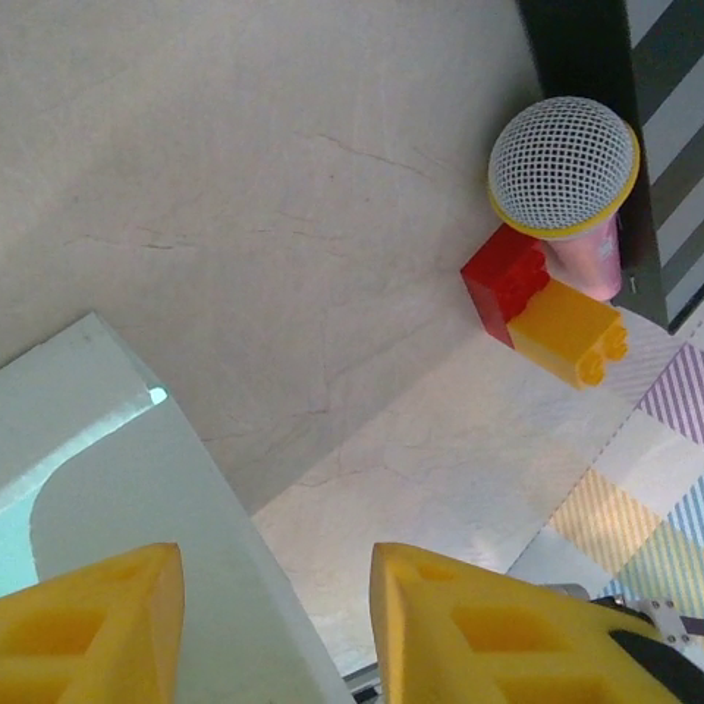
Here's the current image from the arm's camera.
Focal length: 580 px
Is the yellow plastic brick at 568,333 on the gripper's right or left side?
That's right.
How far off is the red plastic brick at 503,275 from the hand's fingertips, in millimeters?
Around 205 millimeters, I'd say.
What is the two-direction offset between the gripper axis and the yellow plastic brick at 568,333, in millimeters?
Go 135 millimeters to the right and 34 millimeters down.
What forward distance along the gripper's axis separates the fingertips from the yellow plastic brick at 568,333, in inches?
That'd be 6.7 inches.
